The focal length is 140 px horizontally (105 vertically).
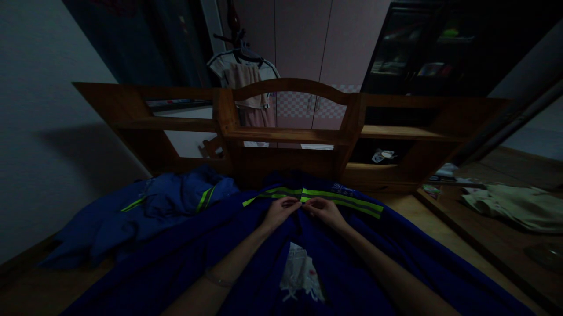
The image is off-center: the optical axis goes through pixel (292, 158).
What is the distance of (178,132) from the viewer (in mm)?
819

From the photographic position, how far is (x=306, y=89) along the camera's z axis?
39.3 centimetres

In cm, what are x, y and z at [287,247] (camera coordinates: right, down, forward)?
(-1.2, 26.4, 30.4)

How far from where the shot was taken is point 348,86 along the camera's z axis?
128.7 centimetres

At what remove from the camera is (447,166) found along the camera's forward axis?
1364 mm

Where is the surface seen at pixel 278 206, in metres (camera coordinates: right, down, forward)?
(-0.036, 0.169, 0.364)

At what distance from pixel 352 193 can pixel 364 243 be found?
0.478ft

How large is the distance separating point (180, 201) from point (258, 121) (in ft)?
3.695

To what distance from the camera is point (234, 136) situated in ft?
1.246

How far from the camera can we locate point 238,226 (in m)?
0.332

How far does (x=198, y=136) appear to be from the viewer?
2.884 ft

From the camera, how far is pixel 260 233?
0.941ft

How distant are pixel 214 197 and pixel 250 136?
24.0 centimetres

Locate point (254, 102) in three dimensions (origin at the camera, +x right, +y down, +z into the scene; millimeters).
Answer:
(-313, -614, 1131)

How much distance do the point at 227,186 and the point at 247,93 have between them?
0.369 metres

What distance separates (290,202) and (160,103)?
3.348 ft

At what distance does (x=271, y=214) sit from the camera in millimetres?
338

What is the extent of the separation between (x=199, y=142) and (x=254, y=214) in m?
0.827
